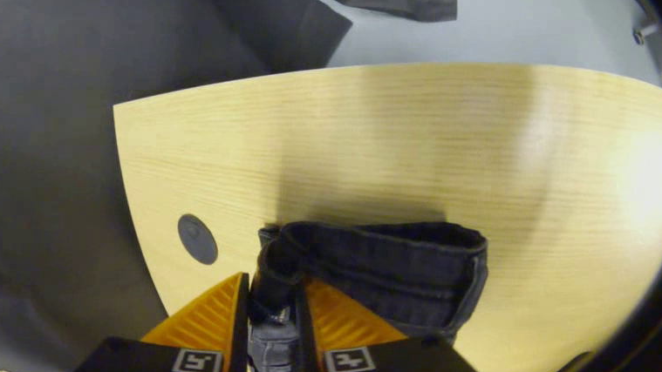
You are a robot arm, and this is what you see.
(1) Along the viewing direction, how far away is point (118, 327)? (Unit: meters) Use a full sentence.
Solution: The depth at point (118, 327) is 0.233 metres.
(2) is point (467, 183) nearer to camera compared to point (465, 36)
Return a boolean.
Solution: True
(3) Roughly how much farther back than point (83, 204) is point (385, 18)? (Unit: meters) Use a full sentence.
Solution: The distance from the camera to point (385, 18) exceeds that to point (83, 204) by 0.521 metres.
(4) Determine the distance from point (343, 109) to point (118, 327). (Unit: meters) Use a full sentence.
Solution: The distance of point (343, 109) from point (118, 327) is about 0.377 metres.
(5) Does point (421, 44) sit beyond the 0.34 metres mark from the camera? Return a boolean.
Solution: True
(6) what is distance of point (343, 109) to the camera
(Unit: meters) Use a full sentence.
Solution: The camera's distance to point (343, 109) comes out to 0.129 metres.
(7) Estimate, in the real 3D scene, the distance from point (467, 183) to point (421, 44). (Unit: meters) Use a full sentence.
Solution: The Euclidean distance from point (467, 183) to point (421, 44) measures 0.796 metres.
(8) How far would I have to move to get from point (83, 204) to point (465, 36) in a straight line? (Unit: meters) Use a full sentence.
Solution: Measured point to point, point (83, 204) and point (465, 36) are 0.959 metres apart.
